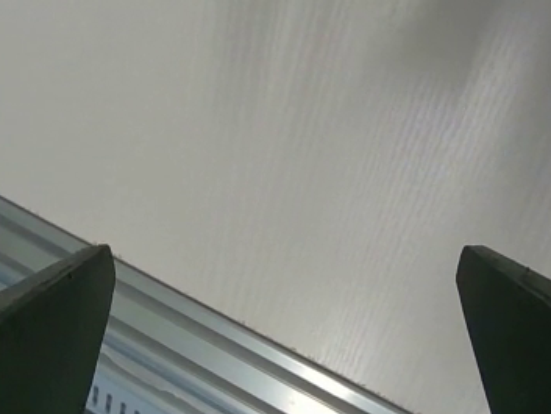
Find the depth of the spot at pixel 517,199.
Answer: It's 26.3 centimeters away.
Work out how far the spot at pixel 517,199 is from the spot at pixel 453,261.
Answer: The distance is about 4.3 centimeters.
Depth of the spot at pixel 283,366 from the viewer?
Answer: The camera is 35.9 centimeters from the spot at pixel 283,366.
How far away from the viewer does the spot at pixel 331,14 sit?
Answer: Depth: 26.3 centimeters.
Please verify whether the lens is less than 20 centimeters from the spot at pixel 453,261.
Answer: no
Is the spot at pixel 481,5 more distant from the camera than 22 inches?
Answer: no
